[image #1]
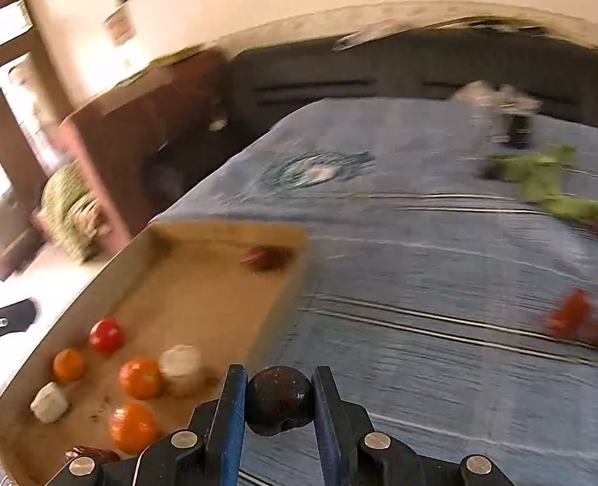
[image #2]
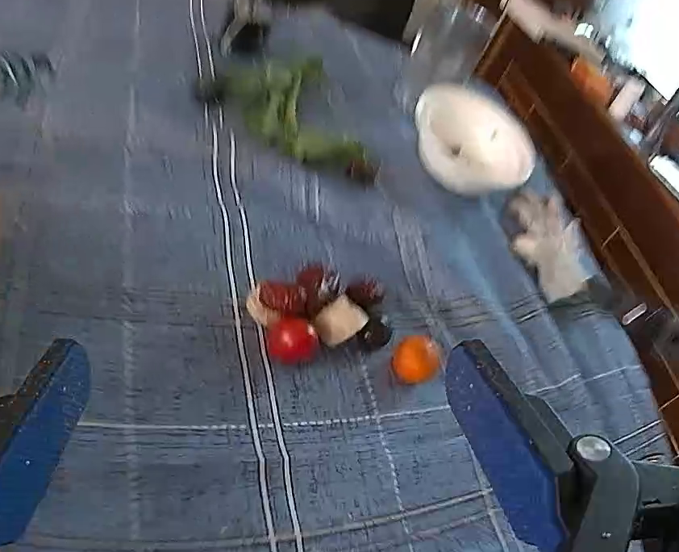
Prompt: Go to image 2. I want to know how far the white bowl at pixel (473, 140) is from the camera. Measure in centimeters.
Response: 56.0 centimetres

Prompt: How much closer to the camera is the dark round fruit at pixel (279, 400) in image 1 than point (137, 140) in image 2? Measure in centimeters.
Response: 26.2 centimetres

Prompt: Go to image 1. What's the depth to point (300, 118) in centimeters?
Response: 62.7 centimetres

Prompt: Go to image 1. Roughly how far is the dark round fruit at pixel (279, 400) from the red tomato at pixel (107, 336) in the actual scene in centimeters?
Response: 21.9 centimetres

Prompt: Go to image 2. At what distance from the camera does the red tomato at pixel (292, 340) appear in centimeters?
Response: 29.5 centimetres

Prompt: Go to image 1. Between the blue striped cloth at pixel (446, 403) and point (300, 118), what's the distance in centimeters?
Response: 56.9 centimetres

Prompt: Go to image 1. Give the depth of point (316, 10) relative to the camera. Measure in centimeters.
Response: 135.8 centimetres

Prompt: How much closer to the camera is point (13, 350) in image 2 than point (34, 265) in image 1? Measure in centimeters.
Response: 199.5 centimetres

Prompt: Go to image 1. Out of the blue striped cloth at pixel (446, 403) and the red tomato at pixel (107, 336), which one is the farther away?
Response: The red tomato

